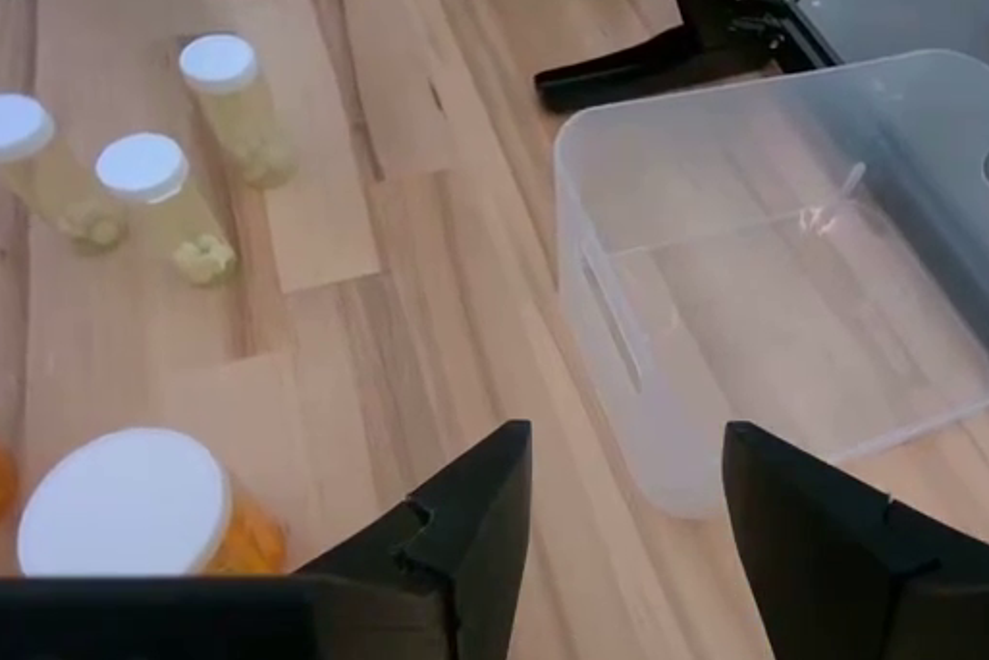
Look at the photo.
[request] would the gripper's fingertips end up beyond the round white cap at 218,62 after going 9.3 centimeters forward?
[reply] nope
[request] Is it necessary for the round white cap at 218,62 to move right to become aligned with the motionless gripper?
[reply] yep
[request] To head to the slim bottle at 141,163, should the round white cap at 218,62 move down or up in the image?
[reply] down
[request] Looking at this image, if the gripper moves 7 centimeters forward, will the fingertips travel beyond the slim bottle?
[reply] nope
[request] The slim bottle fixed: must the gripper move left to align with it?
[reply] yep
